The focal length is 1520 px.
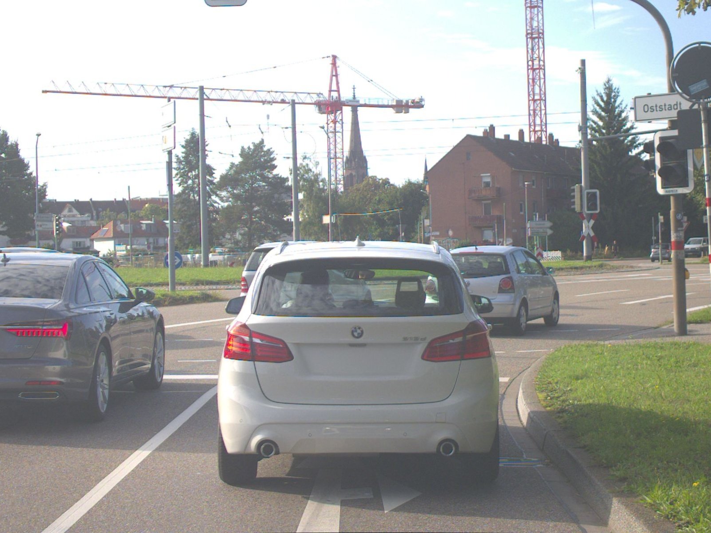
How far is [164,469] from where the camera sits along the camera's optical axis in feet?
34.7

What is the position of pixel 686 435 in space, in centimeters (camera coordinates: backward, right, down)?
(-1052, 229, 116)

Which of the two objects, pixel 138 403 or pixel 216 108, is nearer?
pixel 138 403

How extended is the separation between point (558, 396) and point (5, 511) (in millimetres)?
6142

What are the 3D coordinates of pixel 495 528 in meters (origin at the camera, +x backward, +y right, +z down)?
(-8.43, 0.77, 1.44)

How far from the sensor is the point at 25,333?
1177cm

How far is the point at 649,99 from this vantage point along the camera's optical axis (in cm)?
2360

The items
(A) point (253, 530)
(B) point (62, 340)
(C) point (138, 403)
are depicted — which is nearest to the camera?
(A) point (253, 530)

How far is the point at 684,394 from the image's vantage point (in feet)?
42.7

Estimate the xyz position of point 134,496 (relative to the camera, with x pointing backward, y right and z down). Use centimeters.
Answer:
(-936, -135, 140)

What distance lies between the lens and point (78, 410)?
1266 centimetres

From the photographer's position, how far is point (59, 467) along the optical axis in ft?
34.8

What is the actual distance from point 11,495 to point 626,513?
149 inches

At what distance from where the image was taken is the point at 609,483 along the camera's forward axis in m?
8.88

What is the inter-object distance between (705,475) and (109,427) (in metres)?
5.77

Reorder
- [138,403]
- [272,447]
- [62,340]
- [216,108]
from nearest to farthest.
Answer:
[272,447]
[62,340]
[138,403]
[216,108]

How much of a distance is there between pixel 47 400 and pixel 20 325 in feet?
2.06

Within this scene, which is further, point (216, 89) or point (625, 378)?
point (216, 89)

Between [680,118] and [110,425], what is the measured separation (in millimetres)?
12983

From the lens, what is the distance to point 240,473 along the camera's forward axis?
9.30m

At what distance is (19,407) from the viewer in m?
12.0

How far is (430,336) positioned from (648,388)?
5284 mm

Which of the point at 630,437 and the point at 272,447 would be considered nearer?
the point at 272,447
